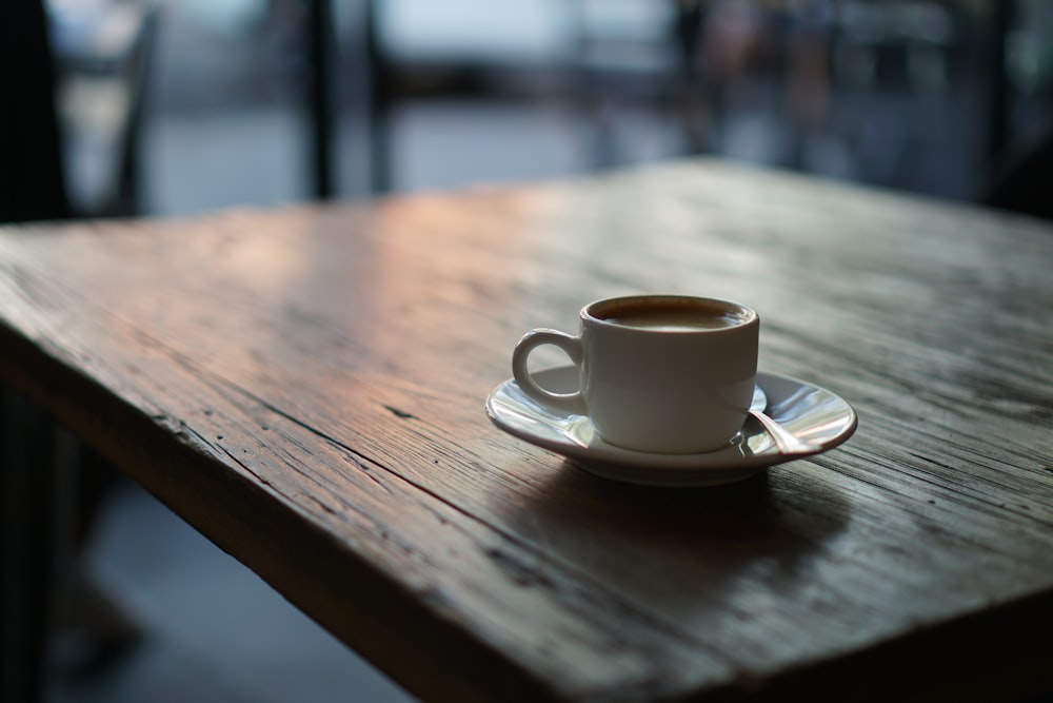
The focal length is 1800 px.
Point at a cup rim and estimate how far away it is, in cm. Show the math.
Location: (669, 297)
Endpoints: (582, 308), (759, 316)
Span in the image = √((759 - 582)² + (316 - 308)²) = 177 px
Real span ≈ 6.2 cm
Depth = focal length · real span / span in the image = 1800 · 6.2 / 177 = 63.1 cm
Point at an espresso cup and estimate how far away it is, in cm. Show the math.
Location: (655, 371)
Endpoints: (512, 367), (756, 373)
Span in the image = √((756 - 512)² + (373 - 367)²) = 244 px
Real span ≈ 8.2 cm
Depth = focal length · real span / span in the image = 1800 · 8.2 / 244 = 60.5 cm
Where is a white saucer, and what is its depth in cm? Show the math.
Location: (673, 470)
Endpoints: (487, 413), (850, 435)
Span in the image = √((850 - 487)² + (435 - 413)²) = 364 px
Real span ≈ 12.5 cm
Depth = focal length · real span / span in the image = 1800 · 12.5 / 364 = 61.8 cm
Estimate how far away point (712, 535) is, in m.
0.57
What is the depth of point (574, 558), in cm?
55.6
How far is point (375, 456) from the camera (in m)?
0.64
